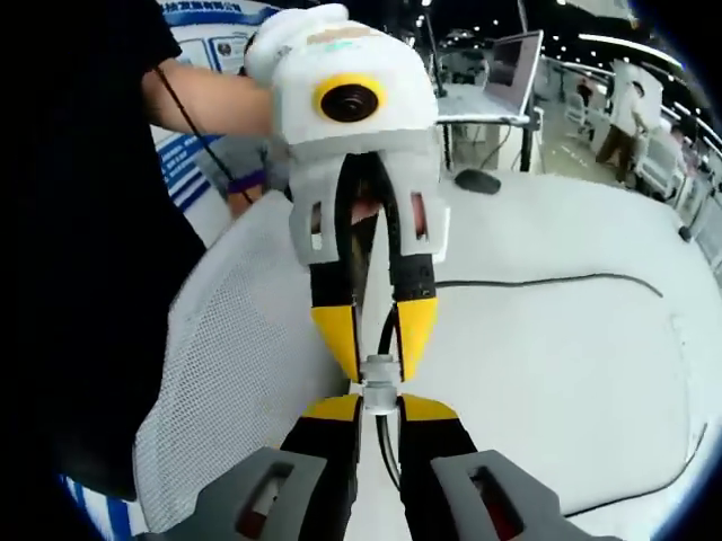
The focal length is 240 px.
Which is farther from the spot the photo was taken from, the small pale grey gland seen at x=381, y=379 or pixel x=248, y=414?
pixel x=248, y=414
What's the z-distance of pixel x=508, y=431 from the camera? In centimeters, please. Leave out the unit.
17.4
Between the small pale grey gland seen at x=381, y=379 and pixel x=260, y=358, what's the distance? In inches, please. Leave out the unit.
6.3
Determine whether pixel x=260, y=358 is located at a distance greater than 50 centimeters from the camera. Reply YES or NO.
NO.
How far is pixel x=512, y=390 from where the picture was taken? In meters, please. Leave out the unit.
0.200
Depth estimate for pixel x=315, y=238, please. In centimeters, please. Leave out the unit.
12.4
